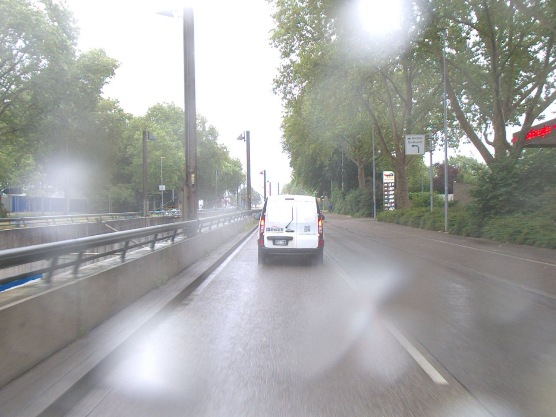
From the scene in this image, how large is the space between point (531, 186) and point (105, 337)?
21744 millimetres

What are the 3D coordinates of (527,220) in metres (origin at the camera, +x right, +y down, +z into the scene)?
(8.84, 0.40, 21.15)

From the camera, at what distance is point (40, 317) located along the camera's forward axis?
5251mm

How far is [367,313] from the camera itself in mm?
8760

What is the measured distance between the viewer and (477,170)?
2666 cm

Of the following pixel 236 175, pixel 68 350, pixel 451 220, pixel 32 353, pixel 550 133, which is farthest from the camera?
pixel 550 133

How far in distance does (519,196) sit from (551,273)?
40.7 ft

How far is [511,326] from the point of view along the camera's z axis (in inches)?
310

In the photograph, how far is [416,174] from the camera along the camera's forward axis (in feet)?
247

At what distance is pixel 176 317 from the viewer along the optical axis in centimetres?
830

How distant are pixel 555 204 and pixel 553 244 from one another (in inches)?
87.3

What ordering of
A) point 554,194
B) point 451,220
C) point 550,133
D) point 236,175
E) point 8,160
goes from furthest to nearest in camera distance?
point 8,160 → point 550,133 → point 451,220 → point 554,194 → point 236,175

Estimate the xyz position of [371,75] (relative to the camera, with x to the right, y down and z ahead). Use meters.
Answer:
(6.06, -8.23, 38.92)

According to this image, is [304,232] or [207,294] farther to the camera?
[304,232]

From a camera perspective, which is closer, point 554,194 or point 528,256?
point 528,256

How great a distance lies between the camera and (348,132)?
220 feet

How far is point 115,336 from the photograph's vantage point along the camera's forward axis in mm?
6436

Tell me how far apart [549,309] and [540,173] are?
16.8 metres

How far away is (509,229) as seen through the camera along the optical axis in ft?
72.1

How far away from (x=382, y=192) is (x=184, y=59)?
169 ft

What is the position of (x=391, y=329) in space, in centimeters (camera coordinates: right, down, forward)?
(145, 147, 768)

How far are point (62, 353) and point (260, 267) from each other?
362 inches

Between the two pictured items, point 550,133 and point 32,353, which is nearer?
point 32,353
